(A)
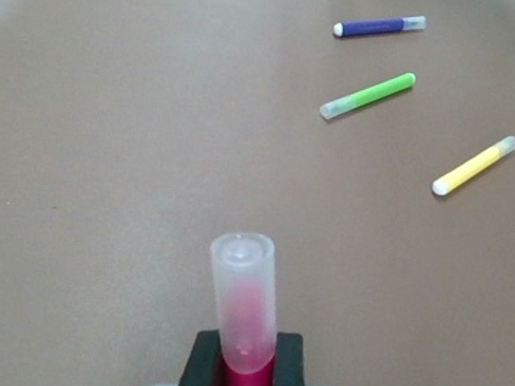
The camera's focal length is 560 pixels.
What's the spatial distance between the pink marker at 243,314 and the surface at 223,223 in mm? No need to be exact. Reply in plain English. They're about 315 millimeters apart.
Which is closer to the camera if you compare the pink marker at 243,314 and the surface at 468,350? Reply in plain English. the pink marker at 243,314
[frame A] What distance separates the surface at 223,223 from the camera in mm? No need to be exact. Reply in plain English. I'd say 457 millimeters.
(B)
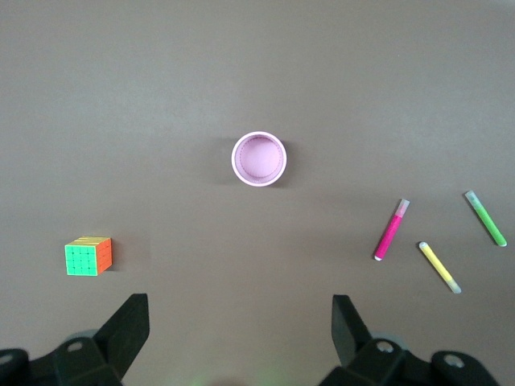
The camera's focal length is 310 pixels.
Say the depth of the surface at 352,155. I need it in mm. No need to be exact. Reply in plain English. It's 606 millimeters away.
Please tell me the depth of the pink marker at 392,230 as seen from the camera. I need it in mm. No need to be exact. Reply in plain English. 618 millimeters from the camera.
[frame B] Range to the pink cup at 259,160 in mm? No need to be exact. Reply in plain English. Approximately 603 millimeters.
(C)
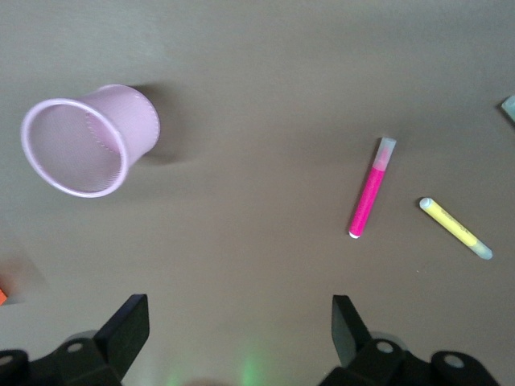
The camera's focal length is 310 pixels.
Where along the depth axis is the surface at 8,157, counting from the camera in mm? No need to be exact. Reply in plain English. Approximately 380 millimeters.
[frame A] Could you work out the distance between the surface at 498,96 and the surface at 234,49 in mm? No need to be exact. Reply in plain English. Approximately 313 millimeters.
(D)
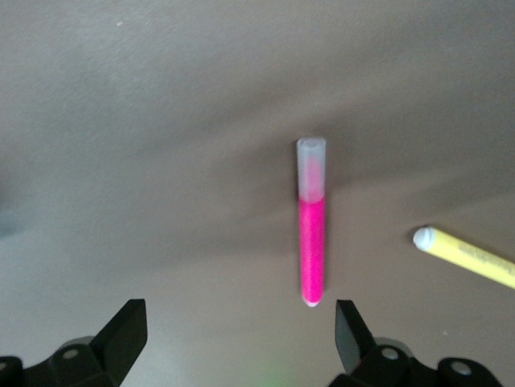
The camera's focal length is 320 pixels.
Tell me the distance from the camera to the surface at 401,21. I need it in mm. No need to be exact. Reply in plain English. Roughly 148 millimeters from the viewpoint.
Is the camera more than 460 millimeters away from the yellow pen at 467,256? no
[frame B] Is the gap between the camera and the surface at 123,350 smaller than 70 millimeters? no
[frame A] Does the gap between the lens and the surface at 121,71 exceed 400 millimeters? yes
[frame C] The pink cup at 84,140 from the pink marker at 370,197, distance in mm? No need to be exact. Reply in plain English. About 332 millimeters.
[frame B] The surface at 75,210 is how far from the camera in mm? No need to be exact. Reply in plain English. 634 millimeters, roughly.
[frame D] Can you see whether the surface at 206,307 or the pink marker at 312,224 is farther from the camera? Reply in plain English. The surface at 206,307 is further away.
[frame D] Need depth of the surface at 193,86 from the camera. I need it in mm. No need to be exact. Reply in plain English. That's 177 millimeters.
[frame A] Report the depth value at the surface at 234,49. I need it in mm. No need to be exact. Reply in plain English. The camera is 608 millimeters from the surface at 234,49.
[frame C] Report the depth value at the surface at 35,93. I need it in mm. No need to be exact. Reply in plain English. Looks like 341 millimeters.
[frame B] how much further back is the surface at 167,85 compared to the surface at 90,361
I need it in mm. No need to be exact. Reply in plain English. 494 millimeters behind.
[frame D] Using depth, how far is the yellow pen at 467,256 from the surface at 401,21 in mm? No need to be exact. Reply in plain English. Straight line: 150 millimeters.
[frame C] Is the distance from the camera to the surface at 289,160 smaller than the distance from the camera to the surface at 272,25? no
